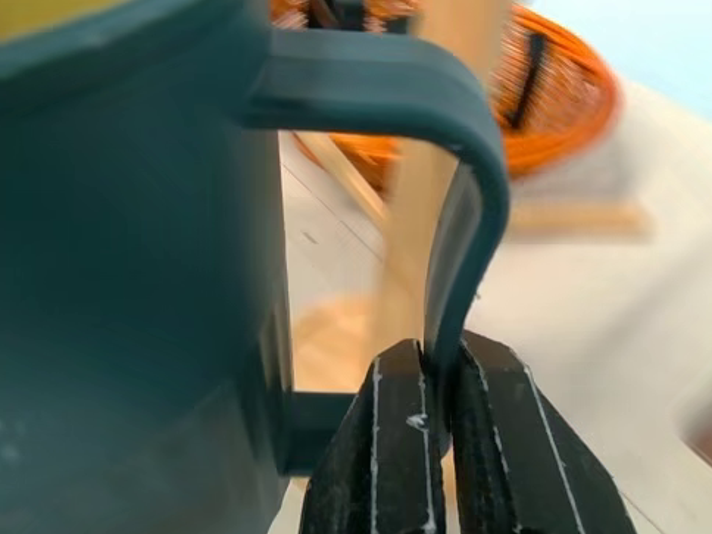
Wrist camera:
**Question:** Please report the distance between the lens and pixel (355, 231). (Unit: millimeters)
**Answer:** around 347 millimeters

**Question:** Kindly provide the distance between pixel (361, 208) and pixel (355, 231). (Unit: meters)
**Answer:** around 0.019 meters

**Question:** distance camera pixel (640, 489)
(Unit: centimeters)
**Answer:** around 24.4 centimeters

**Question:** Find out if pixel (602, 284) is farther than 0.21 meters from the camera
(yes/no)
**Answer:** yes

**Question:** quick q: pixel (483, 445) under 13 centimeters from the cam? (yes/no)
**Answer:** yes

